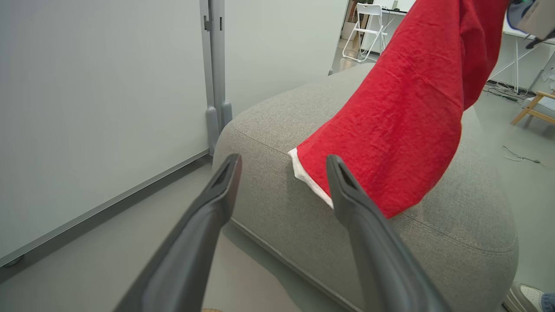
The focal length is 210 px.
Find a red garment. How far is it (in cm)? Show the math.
Pixel: (392, 133)
Edge pixels: (376, 63), (460, 132)
Span in the image = √((460 - 376)² + (132 - 63)²) = 109 px
Real span ≈ 11.4 cm
Distance from the camera = focal length × real span / span in the image = 210 × 11.4 / 109 = 22.0 cm
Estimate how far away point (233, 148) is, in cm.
41.9
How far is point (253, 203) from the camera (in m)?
0.412
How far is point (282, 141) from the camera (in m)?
0.384
